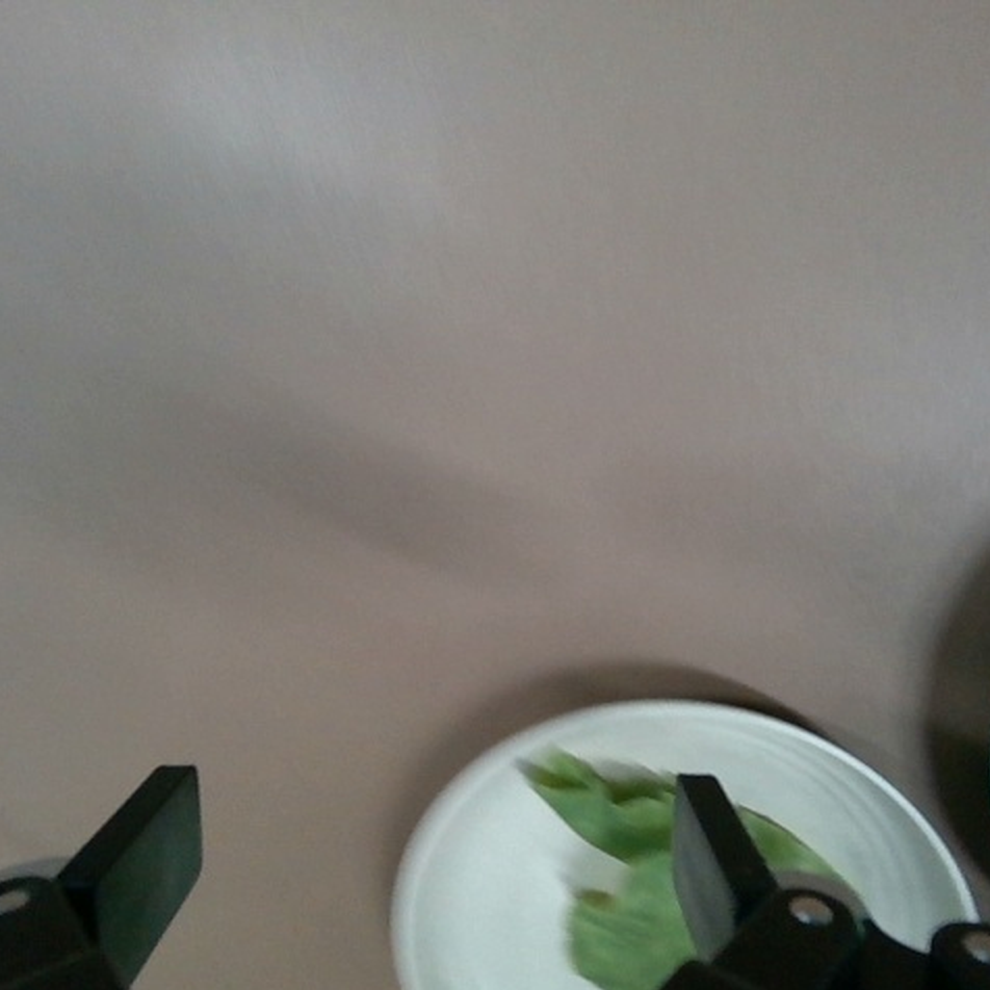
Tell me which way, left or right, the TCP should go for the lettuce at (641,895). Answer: right
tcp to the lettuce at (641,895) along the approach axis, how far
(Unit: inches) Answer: roughly 4.6 inches
